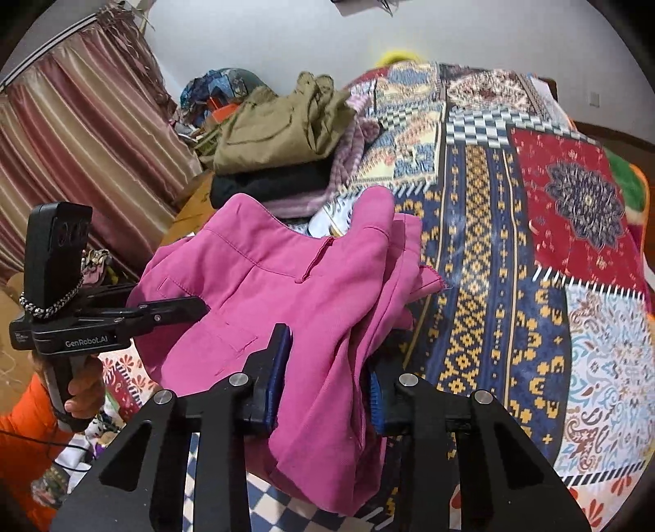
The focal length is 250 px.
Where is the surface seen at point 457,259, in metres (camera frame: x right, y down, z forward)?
(0.117, -0.010, 0.192)

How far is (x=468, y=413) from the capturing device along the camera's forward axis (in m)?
0.06

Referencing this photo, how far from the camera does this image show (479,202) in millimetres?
198

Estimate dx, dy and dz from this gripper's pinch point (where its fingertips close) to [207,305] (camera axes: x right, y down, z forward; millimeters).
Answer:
(-86, -11, 49)

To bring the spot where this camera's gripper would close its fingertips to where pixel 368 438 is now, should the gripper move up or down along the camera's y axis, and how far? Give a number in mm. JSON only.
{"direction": "down", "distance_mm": 31}

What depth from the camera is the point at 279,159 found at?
0.30 m

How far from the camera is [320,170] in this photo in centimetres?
31.4

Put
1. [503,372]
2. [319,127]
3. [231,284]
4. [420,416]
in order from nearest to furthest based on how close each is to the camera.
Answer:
[420,416], [503,372], [231,284], [319,127]

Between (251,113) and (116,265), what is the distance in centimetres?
142.3

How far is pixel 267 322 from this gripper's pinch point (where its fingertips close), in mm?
43

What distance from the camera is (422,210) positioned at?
0.751ft

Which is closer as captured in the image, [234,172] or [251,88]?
[234,172]

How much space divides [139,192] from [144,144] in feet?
1.23

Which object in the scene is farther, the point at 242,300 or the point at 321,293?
the point at 242,300

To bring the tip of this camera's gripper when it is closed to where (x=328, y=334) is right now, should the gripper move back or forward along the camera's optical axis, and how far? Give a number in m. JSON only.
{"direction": "back", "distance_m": 0.038}

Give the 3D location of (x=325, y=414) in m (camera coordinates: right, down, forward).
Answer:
(0.002, 0.049, 0.077)

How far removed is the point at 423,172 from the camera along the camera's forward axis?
0.24 metres

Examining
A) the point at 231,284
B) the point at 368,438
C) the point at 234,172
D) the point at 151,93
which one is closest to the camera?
the point at 368,438

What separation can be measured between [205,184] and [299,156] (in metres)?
0.81

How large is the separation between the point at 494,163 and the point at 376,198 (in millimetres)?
191

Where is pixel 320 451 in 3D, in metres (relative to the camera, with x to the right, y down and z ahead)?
(0.000, 0.062, 0.071)

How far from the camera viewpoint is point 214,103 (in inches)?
52.19

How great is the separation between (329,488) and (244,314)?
125 mm

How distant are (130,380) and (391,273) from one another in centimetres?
40.1

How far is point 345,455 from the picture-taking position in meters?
0.07

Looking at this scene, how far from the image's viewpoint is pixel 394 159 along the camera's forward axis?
0.901 feet
